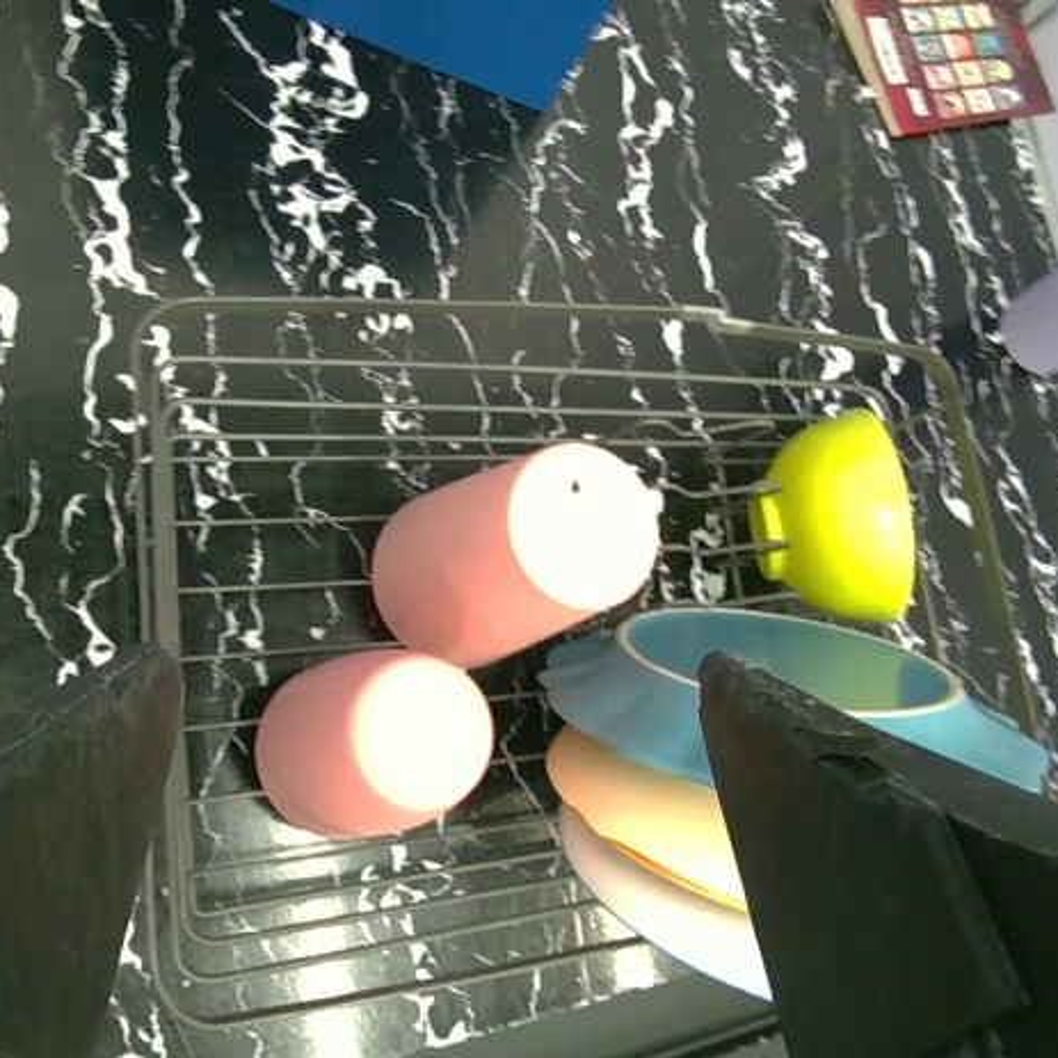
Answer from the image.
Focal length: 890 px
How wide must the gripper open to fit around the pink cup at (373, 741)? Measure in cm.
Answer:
6.2 cm
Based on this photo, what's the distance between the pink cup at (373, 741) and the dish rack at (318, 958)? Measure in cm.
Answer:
16.0 cm
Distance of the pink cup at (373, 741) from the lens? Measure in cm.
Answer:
29.5 cm
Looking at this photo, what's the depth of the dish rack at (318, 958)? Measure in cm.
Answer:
39.6 cm
